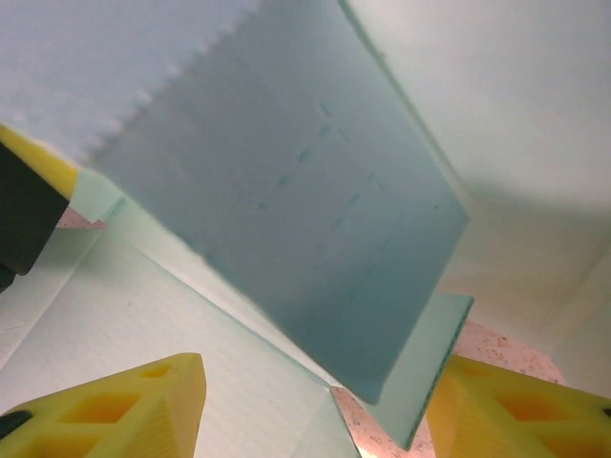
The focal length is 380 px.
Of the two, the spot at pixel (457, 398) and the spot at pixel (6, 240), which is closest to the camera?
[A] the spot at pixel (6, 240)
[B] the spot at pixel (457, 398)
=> [B] the spot at pixel (457, 398)
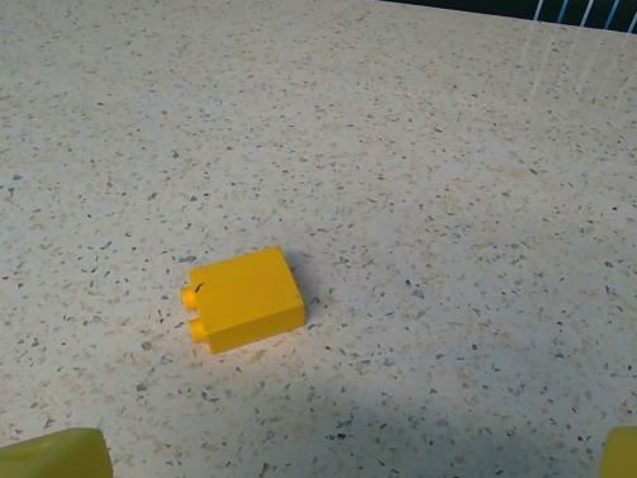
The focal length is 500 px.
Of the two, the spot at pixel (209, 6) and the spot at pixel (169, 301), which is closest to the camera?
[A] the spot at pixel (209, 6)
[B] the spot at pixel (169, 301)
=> [B] the spot at pixel (169, 301)
